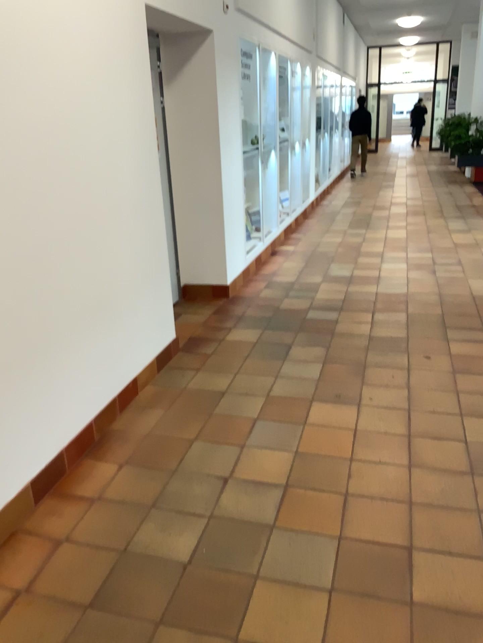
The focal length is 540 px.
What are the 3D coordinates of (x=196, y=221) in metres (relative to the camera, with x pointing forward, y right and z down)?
(4.59, -0.38, -0.80)

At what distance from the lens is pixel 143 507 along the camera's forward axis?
2189mm

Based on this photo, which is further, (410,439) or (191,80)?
(191,80)

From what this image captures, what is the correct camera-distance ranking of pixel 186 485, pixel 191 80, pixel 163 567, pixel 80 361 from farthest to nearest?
pixel 191 80
pixel 80 361
pixel 186 485
pixel 163 567

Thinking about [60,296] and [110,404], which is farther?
[110,404]

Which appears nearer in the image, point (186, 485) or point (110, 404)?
point (186, 485)

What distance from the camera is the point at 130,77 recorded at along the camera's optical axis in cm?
287

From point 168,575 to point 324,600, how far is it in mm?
532

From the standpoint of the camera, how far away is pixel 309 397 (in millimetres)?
2990

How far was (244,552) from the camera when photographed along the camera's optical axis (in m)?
1.93

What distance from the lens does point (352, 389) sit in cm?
305

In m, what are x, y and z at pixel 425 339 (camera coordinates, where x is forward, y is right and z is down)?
(3.63, 1.25, 0.17)

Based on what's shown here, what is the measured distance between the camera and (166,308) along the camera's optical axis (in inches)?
140

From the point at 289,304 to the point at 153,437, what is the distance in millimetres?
2102

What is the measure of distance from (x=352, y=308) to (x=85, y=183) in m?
2.47

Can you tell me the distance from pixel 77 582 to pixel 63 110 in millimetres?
1851

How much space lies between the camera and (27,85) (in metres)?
2.06

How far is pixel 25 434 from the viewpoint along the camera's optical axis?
85.5 inches

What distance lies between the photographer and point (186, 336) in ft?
12.8

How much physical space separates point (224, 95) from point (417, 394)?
8.96ft

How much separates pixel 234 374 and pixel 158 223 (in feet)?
3.50

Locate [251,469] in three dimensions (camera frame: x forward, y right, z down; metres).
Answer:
(2.39, 0.05, 0.69)

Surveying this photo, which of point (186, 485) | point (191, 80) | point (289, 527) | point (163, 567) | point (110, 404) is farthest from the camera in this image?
point (191, 80)
